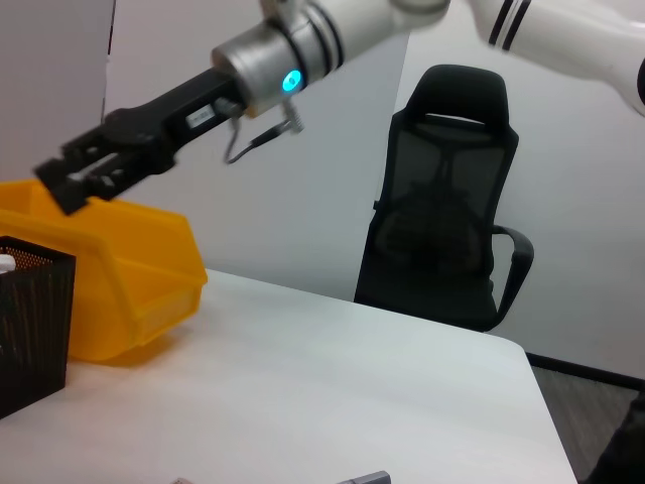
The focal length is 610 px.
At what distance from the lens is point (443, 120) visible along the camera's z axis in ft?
7.638

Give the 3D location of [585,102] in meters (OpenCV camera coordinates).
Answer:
(1.097, -0.580, 2.526)

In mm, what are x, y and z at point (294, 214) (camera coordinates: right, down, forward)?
(-30, -44, 880)

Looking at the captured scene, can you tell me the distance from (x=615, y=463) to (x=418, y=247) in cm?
117.5

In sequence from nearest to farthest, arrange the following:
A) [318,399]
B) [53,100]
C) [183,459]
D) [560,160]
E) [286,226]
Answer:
[183,459]
[318,399]
[53,100]
[286,226]
[560,160]

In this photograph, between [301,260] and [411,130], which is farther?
[411,130]

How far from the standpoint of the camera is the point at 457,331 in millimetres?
804

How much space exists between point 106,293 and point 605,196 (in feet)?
8.293

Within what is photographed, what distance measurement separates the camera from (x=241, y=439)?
469mm

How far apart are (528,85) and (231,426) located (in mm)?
2389

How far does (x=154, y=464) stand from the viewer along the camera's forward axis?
420mm

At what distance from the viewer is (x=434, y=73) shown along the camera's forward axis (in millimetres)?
2285

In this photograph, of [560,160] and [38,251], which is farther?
[560,160]

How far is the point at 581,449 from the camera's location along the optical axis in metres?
2.221

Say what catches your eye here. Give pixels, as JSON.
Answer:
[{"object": "trash can", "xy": [121, 272]}, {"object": "black mesh office chair", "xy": [444, 202]}]

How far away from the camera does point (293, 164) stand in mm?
863

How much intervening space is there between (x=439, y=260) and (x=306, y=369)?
1773 mm

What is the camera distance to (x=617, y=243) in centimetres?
265.3
